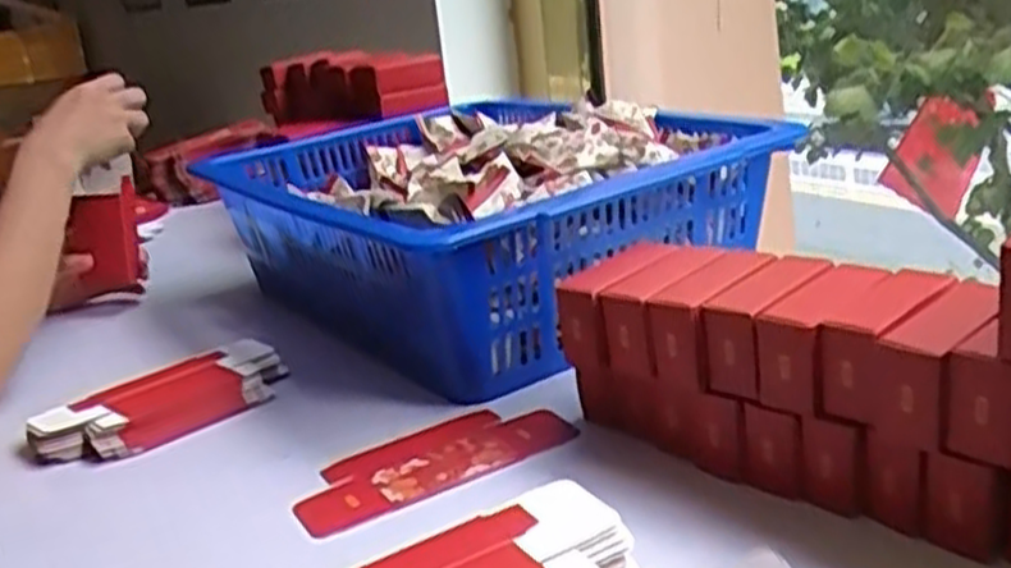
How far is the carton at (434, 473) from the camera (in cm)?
61.2
